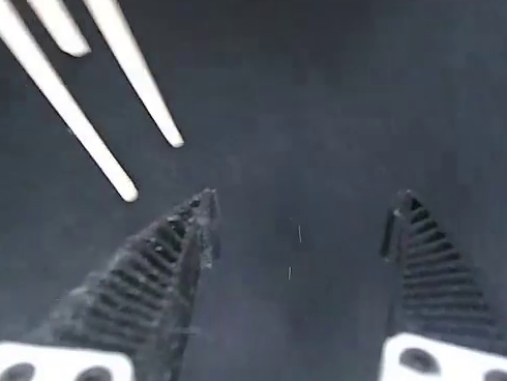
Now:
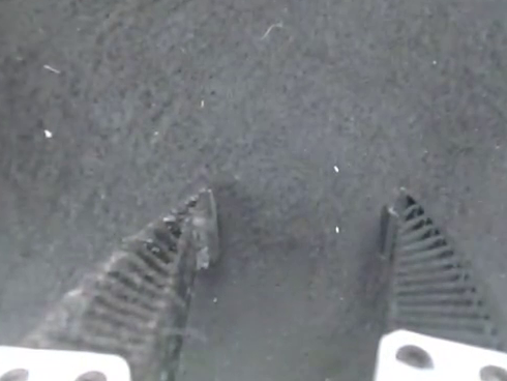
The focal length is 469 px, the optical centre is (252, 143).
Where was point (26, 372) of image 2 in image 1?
on the gripper
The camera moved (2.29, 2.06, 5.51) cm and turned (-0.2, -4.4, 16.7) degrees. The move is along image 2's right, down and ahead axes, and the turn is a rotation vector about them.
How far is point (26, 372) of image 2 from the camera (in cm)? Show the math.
In image 1: it moves with the camera, so can't triangulate
Estimated depth ~ 7.2 cm
